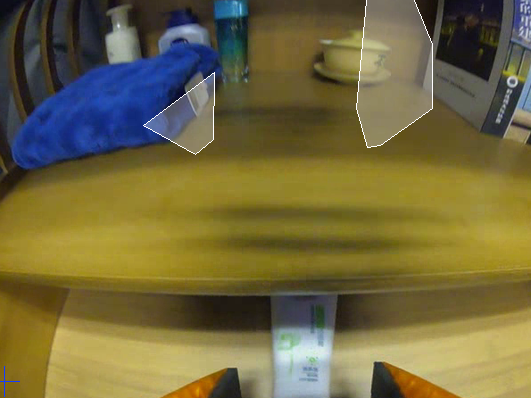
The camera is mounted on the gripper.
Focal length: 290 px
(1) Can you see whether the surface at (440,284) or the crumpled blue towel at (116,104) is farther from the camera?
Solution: Of the surface at (440,284) and the crumpled blue towel at (116,104), the more distant from the viewpoint is the crumpled blue towel at (116,104).
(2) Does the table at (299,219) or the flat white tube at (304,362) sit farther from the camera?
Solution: Comparing the table at (299,219) with the flat white tube at (304,362), the object at greater depth is the flat white tube.
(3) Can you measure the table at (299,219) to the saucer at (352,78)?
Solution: The distance of the table at (299,219) from the saucer at (352,78) is about 254 mm.
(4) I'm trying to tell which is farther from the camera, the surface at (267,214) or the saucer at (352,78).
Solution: Of the surface at (267,214) and the saucer at (352,78), the one farther from the camera is the saucer at (352,78).
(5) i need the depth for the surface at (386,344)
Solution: In camera coordinates, the surface at (386,344) has a depth of 185 mm.
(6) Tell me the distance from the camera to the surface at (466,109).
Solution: Measured from the camera, the surface at (466,109) is 244 mm away.
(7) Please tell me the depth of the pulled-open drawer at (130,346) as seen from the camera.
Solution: The camera depth at the pulled-open drawer at (130,346) is 200 mm.
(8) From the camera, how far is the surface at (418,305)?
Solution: The surface at (418,305) appears at a camera distance of 211 mm.
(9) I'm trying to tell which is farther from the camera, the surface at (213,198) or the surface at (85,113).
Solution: Of the two, the surface at (213,198) and the surface at (85,113), the farther is the surface at (85,113).
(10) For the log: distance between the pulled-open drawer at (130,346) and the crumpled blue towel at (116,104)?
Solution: The segment joining the pulled-open drawer at (130,346) and the crumpled blue towel at (116,104) has a length of 220 mm.
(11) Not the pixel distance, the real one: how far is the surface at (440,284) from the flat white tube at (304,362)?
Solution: In the real scene, the surface at (440,284) and the flat white tube at (304,362) are separated by 113 mm, point to point.
